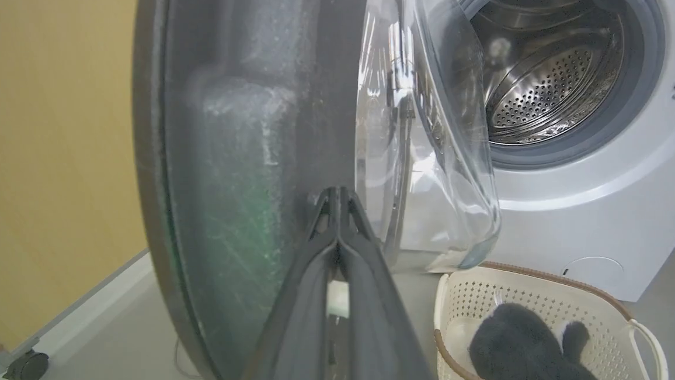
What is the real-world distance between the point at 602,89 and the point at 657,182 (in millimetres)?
183

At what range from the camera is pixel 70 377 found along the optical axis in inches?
23.24

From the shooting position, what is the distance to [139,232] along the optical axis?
77.1cm

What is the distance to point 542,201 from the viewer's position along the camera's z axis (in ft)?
1.748

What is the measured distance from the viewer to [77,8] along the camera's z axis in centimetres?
54.6

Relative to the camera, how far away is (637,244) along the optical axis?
500 millimetres

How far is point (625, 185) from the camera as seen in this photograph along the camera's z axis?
45.8cm

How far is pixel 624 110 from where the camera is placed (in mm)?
418

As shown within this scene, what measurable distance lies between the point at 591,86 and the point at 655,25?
4.23 inches

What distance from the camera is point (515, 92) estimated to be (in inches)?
18.92

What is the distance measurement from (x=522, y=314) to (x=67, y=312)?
95.2cm

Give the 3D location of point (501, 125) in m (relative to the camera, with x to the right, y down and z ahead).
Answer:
(0.303, -0.119, 0.513)

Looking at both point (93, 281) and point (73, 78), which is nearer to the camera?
point (73, 78)

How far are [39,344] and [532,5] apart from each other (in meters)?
1.159

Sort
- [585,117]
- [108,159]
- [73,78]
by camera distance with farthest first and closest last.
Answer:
[108,159] > [73,78] > [585,117]

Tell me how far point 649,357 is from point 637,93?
384 millimetres

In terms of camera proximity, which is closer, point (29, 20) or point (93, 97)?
point (29, 20)

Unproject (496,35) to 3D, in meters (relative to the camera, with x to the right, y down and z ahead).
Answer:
(0.257, -0.251, 0.441)

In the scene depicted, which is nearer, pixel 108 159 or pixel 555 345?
pixel 555 345

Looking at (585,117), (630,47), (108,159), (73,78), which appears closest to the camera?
(630,47)

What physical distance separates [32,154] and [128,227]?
0.888 ft

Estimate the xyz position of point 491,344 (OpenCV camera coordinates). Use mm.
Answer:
(246, 248, 455)

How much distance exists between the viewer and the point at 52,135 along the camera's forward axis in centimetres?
55.9
